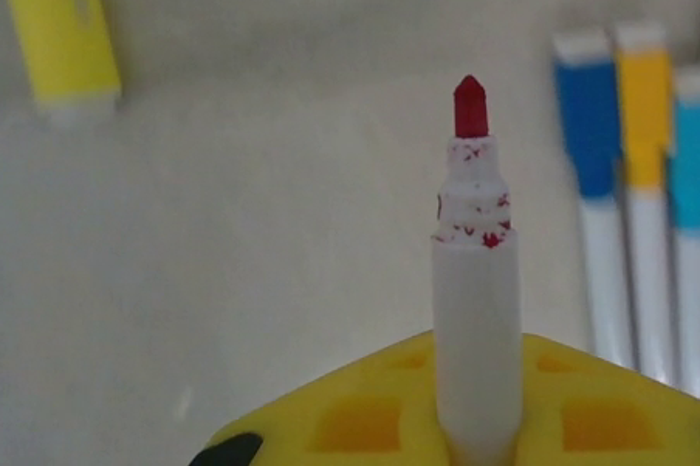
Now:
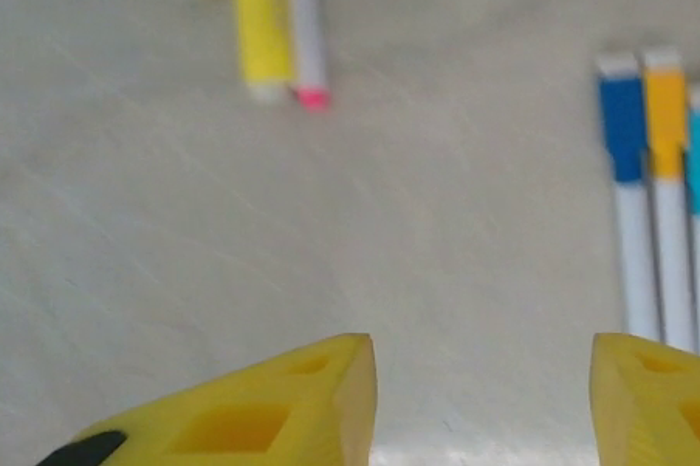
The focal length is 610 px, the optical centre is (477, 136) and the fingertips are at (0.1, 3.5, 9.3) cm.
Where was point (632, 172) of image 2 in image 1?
[601, 184]
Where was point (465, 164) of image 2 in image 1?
[382, 185]
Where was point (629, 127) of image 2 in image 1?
[597, 127]
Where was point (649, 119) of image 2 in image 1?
[624, 117]
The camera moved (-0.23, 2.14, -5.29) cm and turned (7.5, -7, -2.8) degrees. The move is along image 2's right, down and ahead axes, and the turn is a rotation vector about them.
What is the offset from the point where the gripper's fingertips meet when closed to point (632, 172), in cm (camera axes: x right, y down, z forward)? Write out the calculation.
In image 1: (601, 184)
Lens distortion: small
Without the rotation = (601, 184) rotated by (-7.5, 7, 2.8) degrees = (680, 277)
Disparity in y = 277 - 172 = 105 px
Pixels from centre = 277 - 136 = 141 px
Depth = (focal length * move down - pixels from centre * move ahead) / disparity = (610 * 2.14 - 141 * (-5.29)) / 105 = (1305.4 - (-745.89)) / 105 = 2051.29 / 105 = 19.5 cm
Right of the camera = (x - centre x) * depth / focal length = (632 - 477) * 19.5 / 610 = 5.0 cm
Down from the camera = (y - centre y) * depth / focal length = (172 - 136) * 19.5 / 610 = 1.2 cm
Offset = (right, down, depth) - fingertips = (5.0, 1.2, 19.5) - (0.1, 3.5, 9.3) = (4.9, -2.3, 10.2) cm
Between the fingers? no
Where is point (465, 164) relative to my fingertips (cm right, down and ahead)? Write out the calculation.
In image 1: (382, 185)
Lens distortion: small
Without the rotation = (382, 185) rotated by (-7.5, 7, 2.8) degrees = (452, 263)
Disparity in y = 263 - 164 = 99 px
Pixels from centre = 263 - 136 = 127 px
Depth = (focal length * move down - pixels from centre * move ahead) / disparity = (610 * 2.14 - 127 * (-5.29)) / 99 = (1305.4 - (-671.83)) / 99 = 1977.23 / 99 = 20.0 cm
Right of the camera = (x - centre x) * depth / focal length = (465 - 477) * 20.0 / 610 = -0.4 cm
Down from the camera = (y - centre y) * depth / focal length = (164 - 136) * 20.0 / 610 = 0.9 cm
Offset = (right, down, depth) - fingertips = (-0.4, 0.9, 20.0) - (0.1, 3.5, 9.3) = (-0.5, -2.6, 10.7) cm
Between the fingers? no
